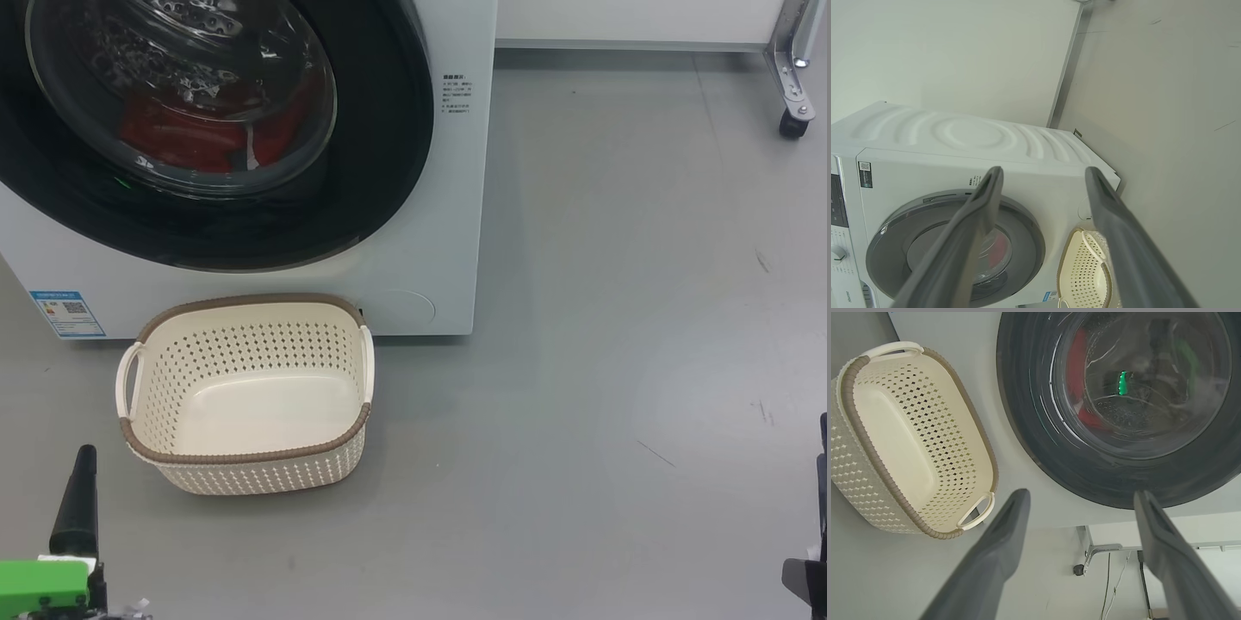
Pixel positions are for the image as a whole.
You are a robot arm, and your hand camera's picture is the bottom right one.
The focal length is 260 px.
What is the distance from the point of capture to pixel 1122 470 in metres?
0.492

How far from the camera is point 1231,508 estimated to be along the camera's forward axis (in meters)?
0.450

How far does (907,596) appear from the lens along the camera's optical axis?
535 millimetres

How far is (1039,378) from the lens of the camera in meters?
0.487

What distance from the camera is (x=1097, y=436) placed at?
52.2cm

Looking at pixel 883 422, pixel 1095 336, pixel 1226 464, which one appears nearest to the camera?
pixel 1226 464

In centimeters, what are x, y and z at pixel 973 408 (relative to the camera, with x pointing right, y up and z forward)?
(-11.5, 10.9, 52.8)

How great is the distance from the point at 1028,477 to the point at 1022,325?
28.1 centimetres

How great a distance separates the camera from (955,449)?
1.842 ft

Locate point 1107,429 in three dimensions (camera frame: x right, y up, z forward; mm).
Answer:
(143, 74, 518)

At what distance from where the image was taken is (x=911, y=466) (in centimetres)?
58.1

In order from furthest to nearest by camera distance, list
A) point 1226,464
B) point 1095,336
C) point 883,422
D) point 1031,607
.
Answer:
point 1031,607, point 883,422, point 1095,336, point 1226,464

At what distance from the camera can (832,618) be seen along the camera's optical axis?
0.418 metres

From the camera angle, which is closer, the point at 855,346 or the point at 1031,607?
the point at 855,346

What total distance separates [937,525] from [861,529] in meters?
0.119

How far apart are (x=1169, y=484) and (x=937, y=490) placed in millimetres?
465

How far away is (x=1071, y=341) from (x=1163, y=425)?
22.8cm

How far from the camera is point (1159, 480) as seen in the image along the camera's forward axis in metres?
0.457

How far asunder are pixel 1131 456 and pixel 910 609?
51.4 centimetres

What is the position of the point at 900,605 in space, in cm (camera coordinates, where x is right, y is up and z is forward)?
(-24.7, -25.6, 51.9)

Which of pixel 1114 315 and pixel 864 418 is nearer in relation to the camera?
pixel 1114 315

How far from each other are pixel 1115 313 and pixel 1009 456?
33.0cm
